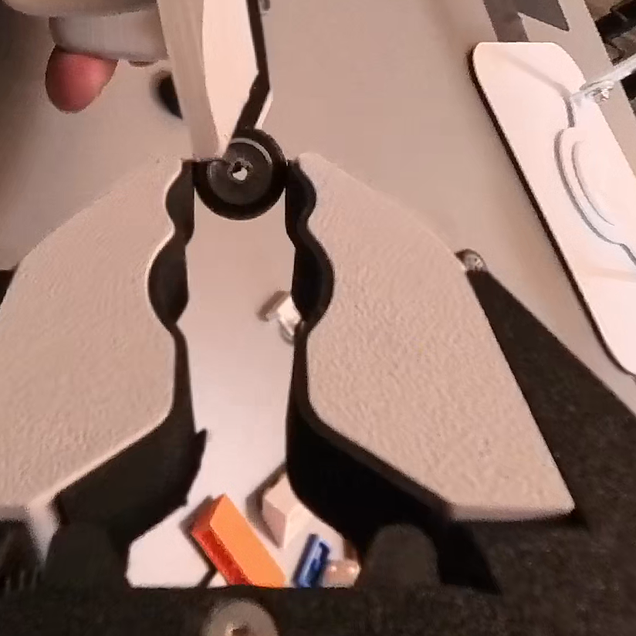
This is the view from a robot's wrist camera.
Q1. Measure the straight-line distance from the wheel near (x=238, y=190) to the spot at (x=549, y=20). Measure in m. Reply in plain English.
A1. A straight line from the wheel near (x=238, y=190) to the spot at (x=549, y=20) would be 0.479 m long.

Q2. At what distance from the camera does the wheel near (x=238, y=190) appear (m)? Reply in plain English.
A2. By my estimate, the wheel near (x=238, y=190) is 0.131 m from the camera.

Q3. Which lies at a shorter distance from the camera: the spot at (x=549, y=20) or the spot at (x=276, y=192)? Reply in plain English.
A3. Of the spot at (x=549, y=20) and the spot at (x=276, y=192), the lower depth value goes to the spot at (x=276, y=192).

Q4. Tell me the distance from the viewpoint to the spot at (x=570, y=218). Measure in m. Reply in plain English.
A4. The spot at (x=570, y=218) appears at a camera distance of 0.409 m.

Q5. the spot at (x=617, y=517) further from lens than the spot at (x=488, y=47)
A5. Nope.

